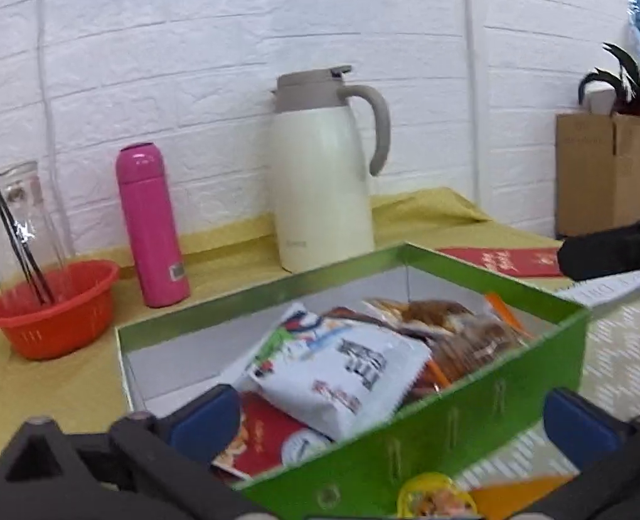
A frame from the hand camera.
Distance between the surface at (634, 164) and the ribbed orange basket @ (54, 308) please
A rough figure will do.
Roughly 94 centimeters.

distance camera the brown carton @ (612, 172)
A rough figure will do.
Estimated at 72 centimeters.

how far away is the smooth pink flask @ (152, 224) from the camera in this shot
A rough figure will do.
Close to 54 centimeters.

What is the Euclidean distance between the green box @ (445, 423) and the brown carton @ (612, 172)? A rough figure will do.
Looks like 73 centimeters.

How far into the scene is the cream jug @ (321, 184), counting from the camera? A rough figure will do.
I'd estimate 57 centimeters.

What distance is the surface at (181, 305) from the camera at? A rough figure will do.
Depth: 57 centimeters.

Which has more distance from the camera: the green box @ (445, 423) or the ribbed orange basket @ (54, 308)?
The ribbed orange basket is further.

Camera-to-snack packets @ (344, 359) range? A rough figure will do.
Close to 24 centimeters.

